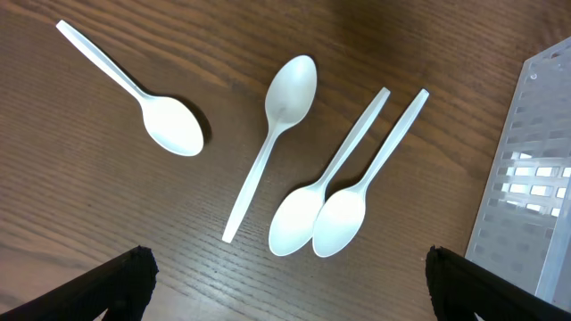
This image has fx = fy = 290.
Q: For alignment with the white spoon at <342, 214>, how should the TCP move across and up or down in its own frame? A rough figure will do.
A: Right by 5 cm / down by 7 cm.
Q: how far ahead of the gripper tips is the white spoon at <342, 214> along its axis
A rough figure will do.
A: Approximately 12 cm.
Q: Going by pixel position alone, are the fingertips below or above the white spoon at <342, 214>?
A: Below.
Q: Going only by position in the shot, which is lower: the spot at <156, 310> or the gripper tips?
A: The spot at <156, 310>.
